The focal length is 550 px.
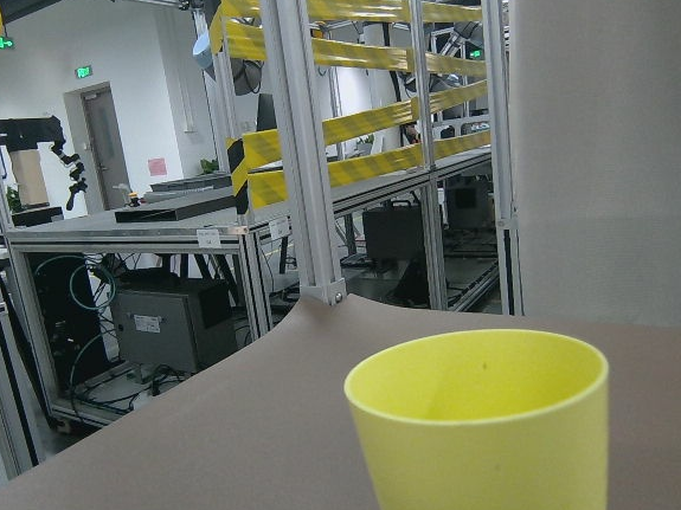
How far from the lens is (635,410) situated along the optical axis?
307 mm

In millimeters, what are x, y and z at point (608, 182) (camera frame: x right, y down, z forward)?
(453, -122, 937)

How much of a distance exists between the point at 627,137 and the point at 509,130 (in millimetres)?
194

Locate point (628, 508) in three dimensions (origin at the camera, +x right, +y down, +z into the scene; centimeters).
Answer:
(12.2, 10.8, 23.5)

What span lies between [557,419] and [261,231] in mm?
1295

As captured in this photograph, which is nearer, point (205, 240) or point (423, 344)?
point (423, 344)

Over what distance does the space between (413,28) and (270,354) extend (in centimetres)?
206.6

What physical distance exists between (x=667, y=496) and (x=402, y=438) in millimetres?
162

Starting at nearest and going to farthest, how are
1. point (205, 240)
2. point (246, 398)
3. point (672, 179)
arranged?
point (246, 398), point (672, 179), point (205, 240)

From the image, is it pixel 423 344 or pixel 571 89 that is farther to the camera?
pixel 571 89

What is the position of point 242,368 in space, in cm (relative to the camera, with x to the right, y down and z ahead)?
(-7.6, 8.8, 42.5)

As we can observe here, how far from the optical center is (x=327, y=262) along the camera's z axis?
20.26 inches

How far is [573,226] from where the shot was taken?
0.974 m

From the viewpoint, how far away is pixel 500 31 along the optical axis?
37.98 inches

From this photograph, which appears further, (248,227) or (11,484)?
(248,227)

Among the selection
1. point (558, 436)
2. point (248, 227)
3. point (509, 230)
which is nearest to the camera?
point (558, 436)

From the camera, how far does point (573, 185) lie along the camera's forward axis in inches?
37.94

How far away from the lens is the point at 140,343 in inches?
84.84

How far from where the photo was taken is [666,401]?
0.311 meters

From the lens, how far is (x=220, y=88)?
1326mm

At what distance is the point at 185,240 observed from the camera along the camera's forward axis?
1513 mm

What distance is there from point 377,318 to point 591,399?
13.62 inches

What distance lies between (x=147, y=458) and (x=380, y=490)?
0.211 meters
